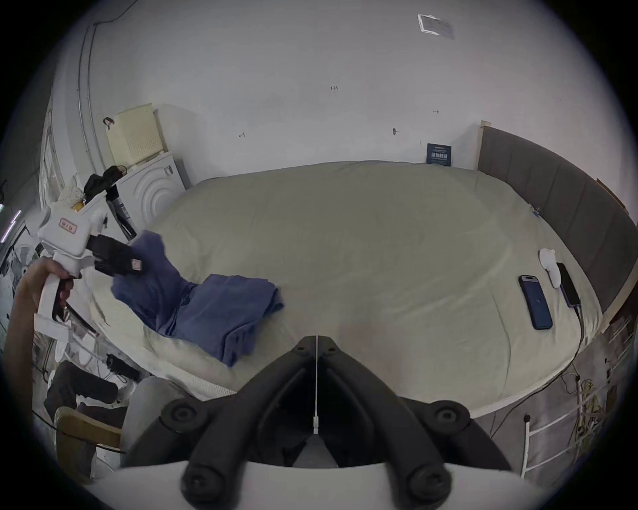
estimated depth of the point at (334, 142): 103 cm
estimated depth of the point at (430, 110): 79 cm
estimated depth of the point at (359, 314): 31 cm
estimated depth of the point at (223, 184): 102 cm
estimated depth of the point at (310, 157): 112 cm
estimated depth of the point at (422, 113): 81 cm
